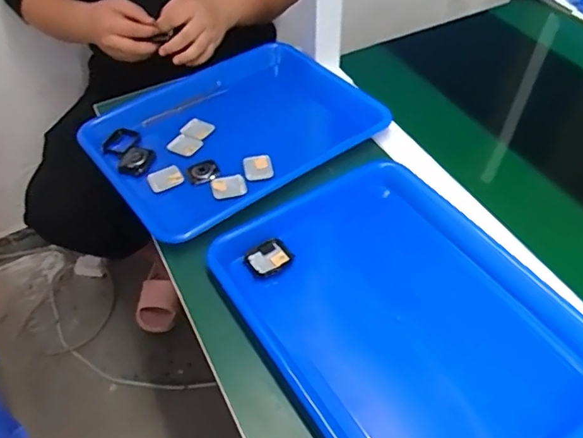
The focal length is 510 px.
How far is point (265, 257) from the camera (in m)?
0.522
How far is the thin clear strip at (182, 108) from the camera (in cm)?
70.9
